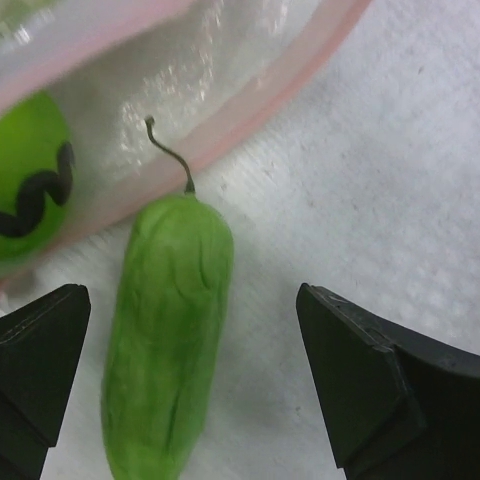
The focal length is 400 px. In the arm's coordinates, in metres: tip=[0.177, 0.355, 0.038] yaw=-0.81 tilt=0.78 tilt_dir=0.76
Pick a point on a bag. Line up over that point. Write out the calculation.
Bag: pixel (205, 70)
Going straight down, the gripper lands at: (186, 288)
Offset right in the image ~ 0.008 m
Offset up in the image ~ 0.089 m
Image right, in the arm's axes = (cos(yaw), sin(yaw)) = (cos(-0.81), sin(-0.81)) = (0.689, -0.724)
Image up, in the arm's axes = (-sin(yaw), cos(yaw)) = (0.724, 0.689)
Move = offset right * image right + offset up * image up = 0.008 * (0.689, -0.724) + 0.089 * (0.724, 0.689) = (0.070, 0.056) m
Goal = tip + move = (0.177, 0.355) + (0.070, 0.056) = (0.247, 0.411) m
Distance to move = sqrt(0.070**2 + 0.056**2) = 0.090 m
Lined up before moving (within 0.02 m)? 0.090 >= 0.02, so no
